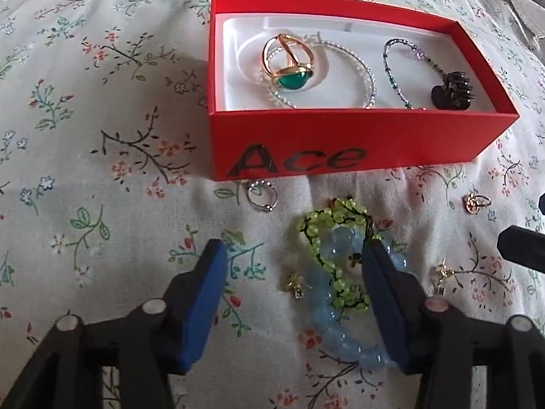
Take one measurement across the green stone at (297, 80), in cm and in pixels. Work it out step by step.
Real size ≈ 1.5 cm
Opposite edges: (280, 85), (310, 77)
Apparent size = √((310 − 280)² + (85 − 77)²) = 31 px
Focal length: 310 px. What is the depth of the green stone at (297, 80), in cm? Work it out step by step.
Depth = focal length × real size ÷ apparent size = 310 × 1.5 ÷ 31 = 15.0 cm
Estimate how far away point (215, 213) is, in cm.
14.7
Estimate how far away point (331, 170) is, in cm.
16.9
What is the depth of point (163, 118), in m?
0.163
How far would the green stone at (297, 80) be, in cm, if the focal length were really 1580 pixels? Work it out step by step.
Depth = focal length × real size ÷ apparent size = 1580 × 1.5 ÷ 31 = 76.5 cm
